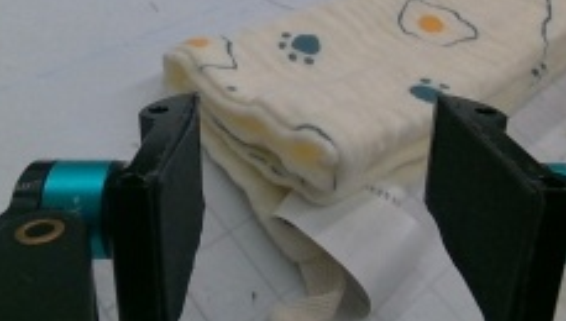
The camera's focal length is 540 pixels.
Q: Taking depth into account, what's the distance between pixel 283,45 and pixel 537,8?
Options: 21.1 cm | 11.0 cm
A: 11.0 cm
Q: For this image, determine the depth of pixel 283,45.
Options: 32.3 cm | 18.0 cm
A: 18.0 cm
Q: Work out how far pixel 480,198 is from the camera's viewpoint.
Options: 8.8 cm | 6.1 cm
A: 8.8 cm
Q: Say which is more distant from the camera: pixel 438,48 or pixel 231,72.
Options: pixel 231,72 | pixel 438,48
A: pixel 438,48
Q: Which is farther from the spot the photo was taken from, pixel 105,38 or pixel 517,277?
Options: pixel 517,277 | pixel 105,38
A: pixel 105,38
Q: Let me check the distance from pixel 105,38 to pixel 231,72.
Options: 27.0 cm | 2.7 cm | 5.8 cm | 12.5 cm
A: 5.8 cm
